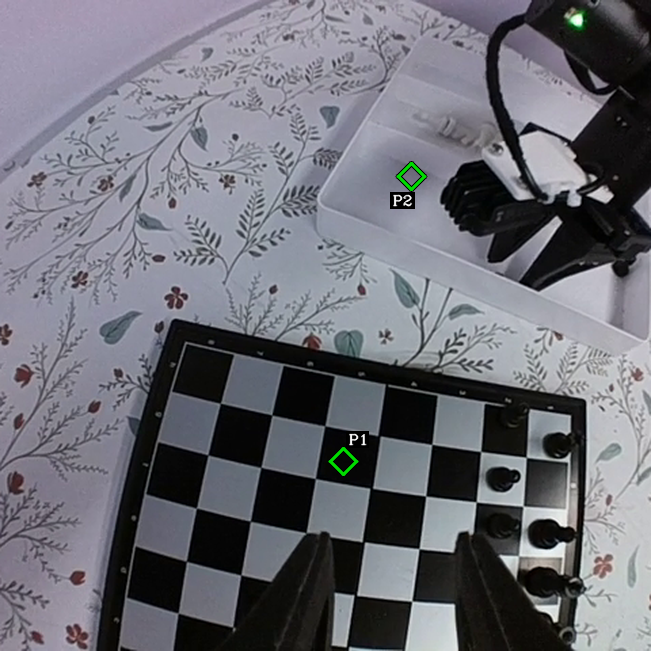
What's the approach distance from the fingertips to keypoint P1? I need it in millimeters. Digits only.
133
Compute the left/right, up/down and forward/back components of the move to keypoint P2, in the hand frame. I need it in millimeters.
right 13, then up 34, then forward 325
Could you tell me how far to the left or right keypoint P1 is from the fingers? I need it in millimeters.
left 29
